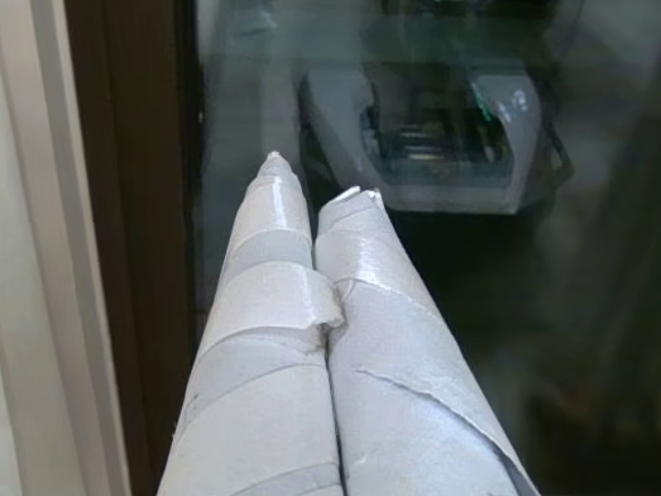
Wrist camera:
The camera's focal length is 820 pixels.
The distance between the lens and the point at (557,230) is 95 centimeters.
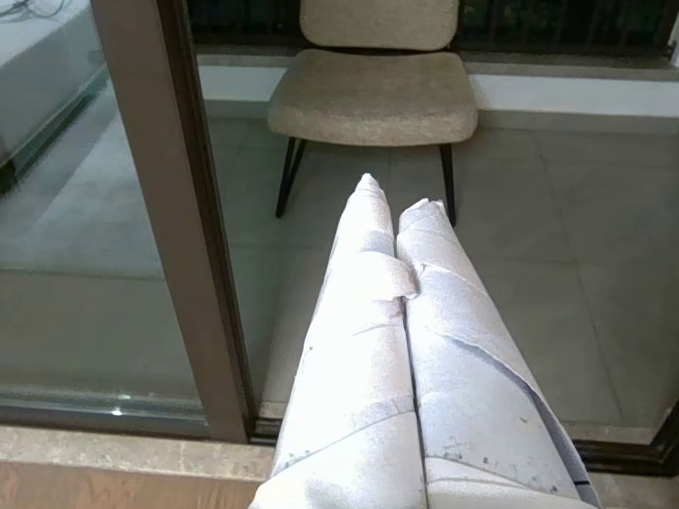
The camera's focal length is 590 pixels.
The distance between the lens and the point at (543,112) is 230 centimeters.
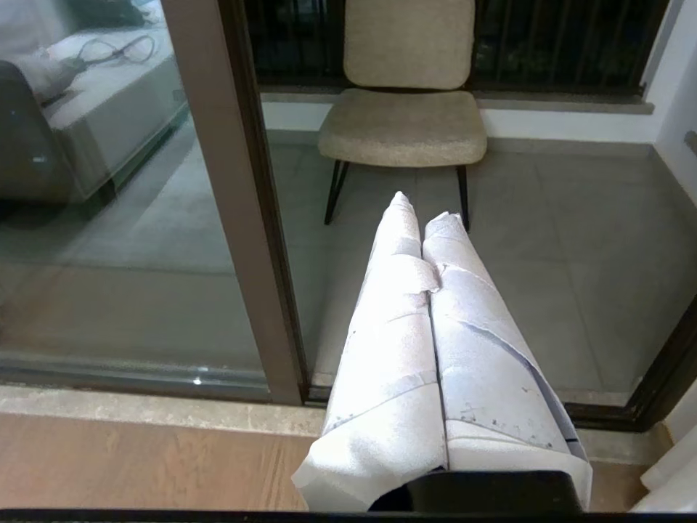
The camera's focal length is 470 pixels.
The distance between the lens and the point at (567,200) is 194 centimeters.
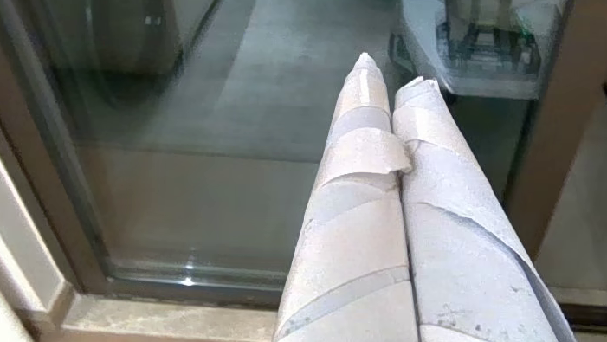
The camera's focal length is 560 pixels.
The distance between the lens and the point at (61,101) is 97 centimeters.
